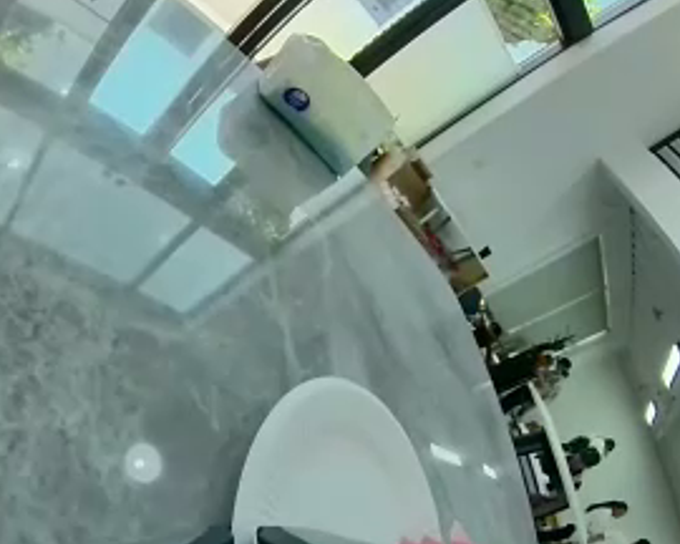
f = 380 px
Looking at this photo, would you say the surface at (462, 424) is nearer to the camera than the surface at (512, 36)? (Y/N)

Y

Determine the distance from the surface at (442, 187) to the surface at (462, 424).

3.53m

how far between the surface at (512, 36) and the surface at (215, 76)

3.70m

What's the straight distance from the surface at (361, 290) over to the surface at (517, 117)?

3.62m

Please report the distance between the lens and the surface at (215, 76).

0.31m

Depth to the surface at (562, 205), please.

4.07m

